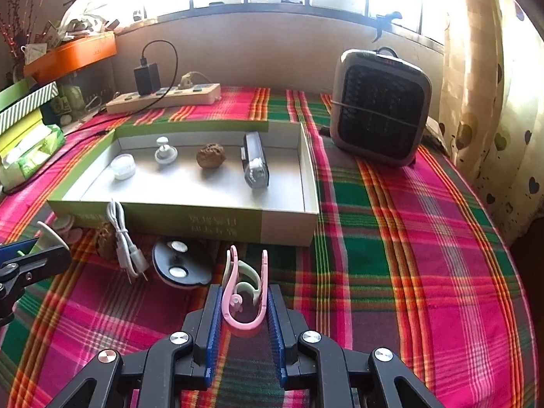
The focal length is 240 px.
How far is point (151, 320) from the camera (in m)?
0.139
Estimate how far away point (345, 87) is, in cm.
21.0
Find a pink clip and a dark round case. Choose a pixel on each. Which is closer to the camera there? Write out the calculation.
Pink clip: at (244, 301), depth ≈ 11.3 cm
Dark round case: at (182, 263), depth ≈ 14.5 cm
Comparison: 11.3 < 14.5
Closer to the camera: pink clip
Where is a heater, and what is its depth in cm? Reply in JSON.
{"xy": [381, 106], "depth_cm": 19.9}
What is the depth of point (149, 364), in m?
0.062
